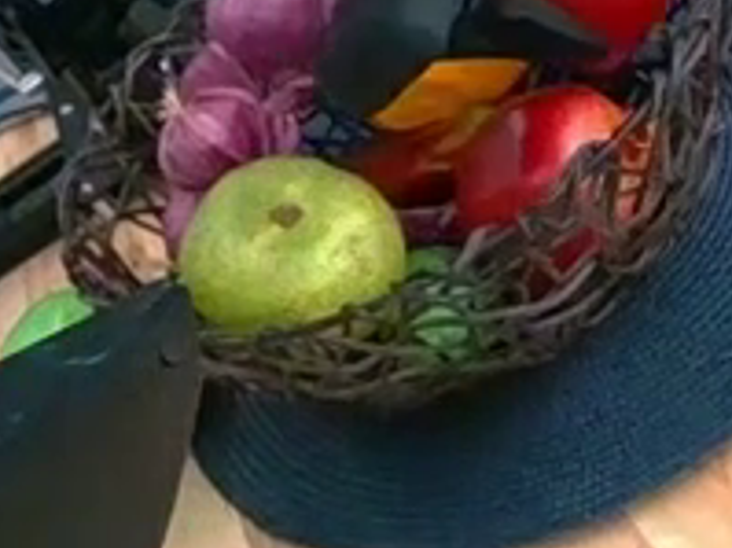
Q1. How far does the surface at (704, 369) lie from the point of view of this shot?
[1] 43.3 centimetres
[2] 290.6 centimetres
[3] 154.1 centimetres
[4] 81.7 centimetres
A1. [1]

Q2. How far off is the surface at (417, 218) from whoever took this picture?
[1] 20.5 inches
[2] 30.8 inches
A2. [1]

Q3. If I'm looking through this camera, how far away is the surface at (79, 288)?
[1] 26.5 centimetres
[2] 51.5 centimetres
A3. [2]

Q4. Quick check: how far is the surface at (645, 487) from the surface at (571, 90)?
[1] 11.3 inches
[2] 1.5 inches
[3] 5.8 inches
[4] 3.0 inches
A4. [3]

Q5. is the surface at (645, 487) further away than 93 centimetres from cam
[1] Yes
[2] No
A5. [2]

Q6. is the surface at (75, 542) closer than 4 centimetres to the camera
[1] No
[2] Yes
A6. [1]

